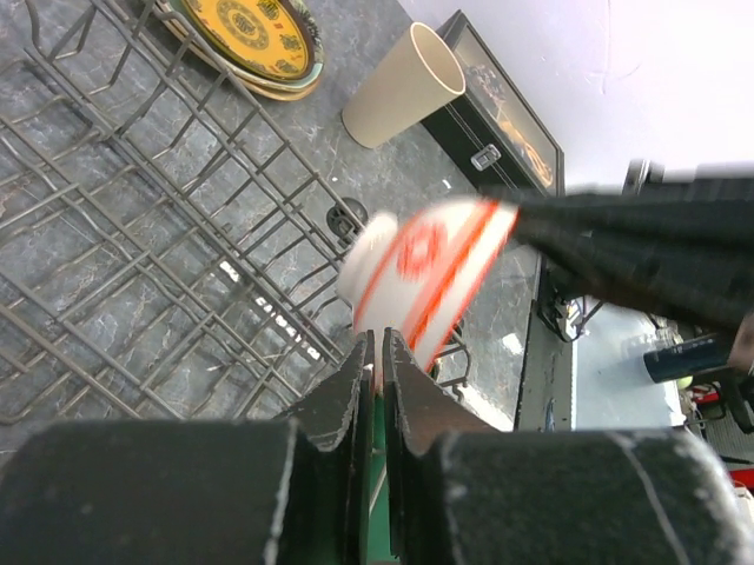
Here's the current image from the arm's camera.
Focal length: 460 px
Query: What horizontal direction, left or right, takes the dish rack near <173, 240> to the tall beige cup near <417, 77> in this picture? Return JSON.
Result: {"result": "right"}
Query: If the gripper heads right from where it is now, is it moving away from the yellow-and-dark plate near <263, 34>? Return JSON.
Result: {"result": true}
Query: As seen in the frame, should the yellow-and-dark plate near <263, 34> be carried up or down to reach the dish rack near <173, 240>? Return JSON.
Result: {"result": "down"}
